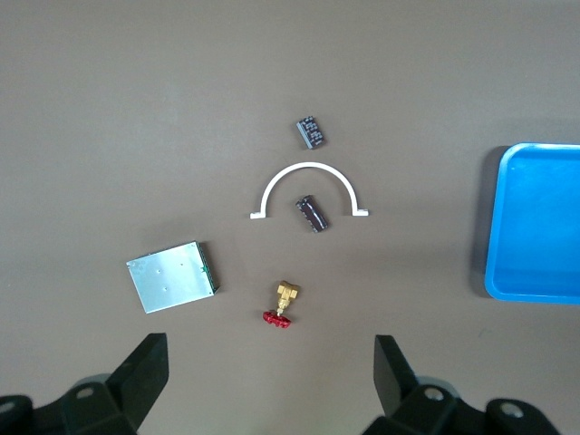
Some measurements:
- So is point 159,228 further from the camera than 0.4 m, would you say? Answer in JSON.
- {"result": true}
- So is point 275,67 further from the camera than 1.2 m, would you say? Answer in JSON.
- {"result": false}
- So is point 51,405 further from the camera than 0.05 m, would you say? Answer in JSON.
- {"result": true}
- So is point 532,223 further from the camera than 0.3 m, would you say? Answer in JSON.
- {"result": true}
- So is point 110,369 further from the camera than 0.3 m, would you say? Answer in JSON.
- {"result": true}
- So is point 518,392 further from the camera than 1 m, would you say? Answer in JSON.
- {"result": false}
